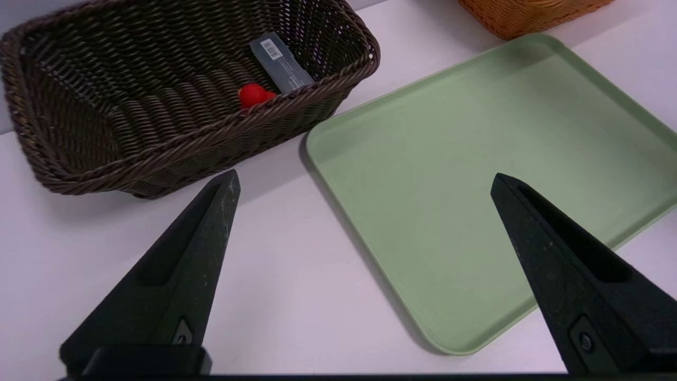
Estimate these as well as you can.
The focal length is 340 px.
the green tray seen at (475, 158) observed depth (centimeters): 38
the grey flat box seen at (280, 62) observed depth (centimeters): 40
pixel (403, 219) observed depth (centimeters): 34
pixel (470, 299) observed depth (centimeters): 31
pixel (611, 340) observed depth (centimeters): 7
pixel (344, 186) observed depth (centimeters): 36
